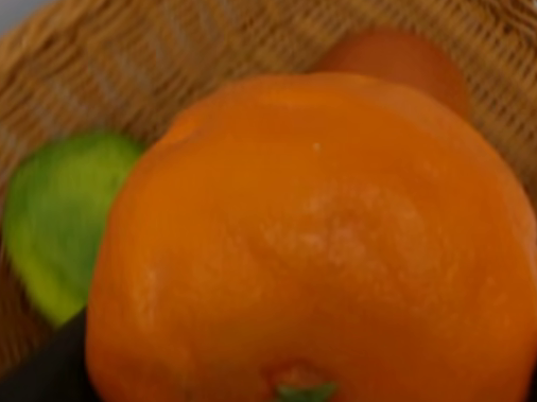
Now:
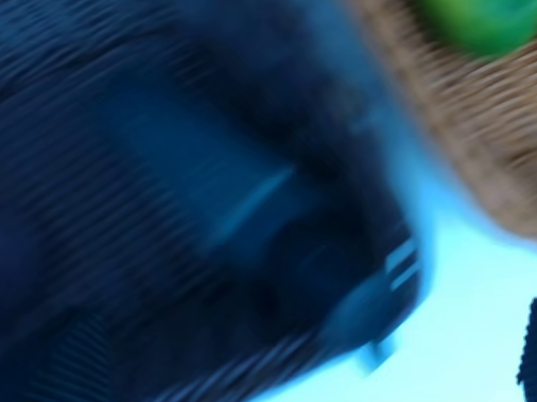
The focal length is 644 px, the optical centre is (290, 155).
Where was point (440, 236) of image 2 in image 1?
out of view
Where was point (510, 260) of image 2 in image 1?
out of view
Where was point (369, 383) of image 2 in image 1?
out of view
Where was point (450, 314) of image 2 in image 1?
out of view
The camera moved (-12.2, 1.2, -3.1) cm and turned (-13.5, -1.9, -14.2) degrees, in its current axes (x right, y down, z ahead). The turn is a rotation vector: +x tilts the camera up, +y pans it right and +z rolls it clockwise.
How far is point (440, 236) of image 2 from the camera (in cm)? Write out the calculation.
In image 1: out of view, so can't triangulate
Estimated depth ≈ 30.7 cm
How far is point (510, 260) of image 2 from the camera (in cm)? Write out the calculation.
In image 1: out of view, so can't triangulate
Estimated depth ≈ 30.7 cm
